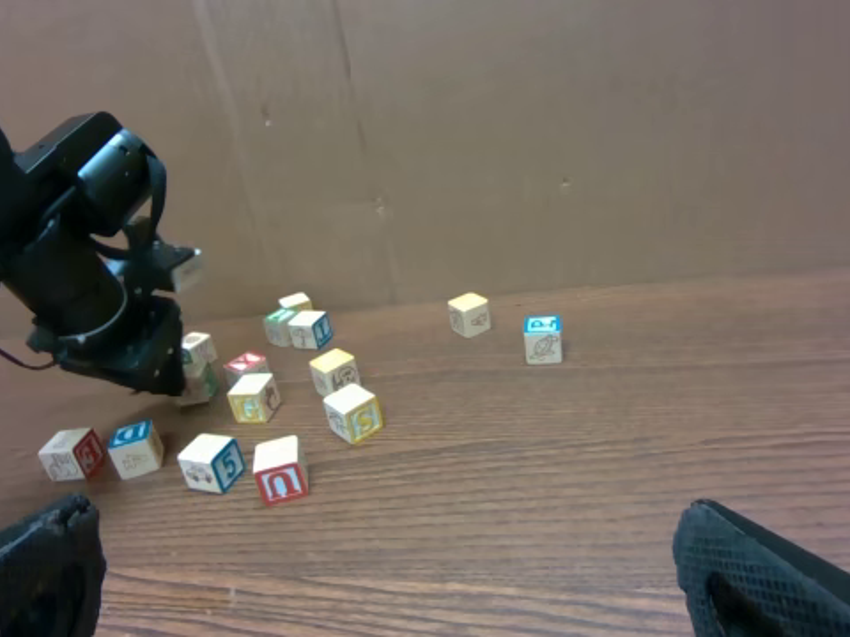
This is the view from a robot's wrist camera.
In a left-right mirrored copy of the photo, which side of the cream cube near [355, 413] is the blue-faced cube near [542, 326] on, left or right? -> left
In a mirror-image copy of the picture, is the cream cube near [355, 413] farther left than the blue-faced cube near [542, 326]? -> no
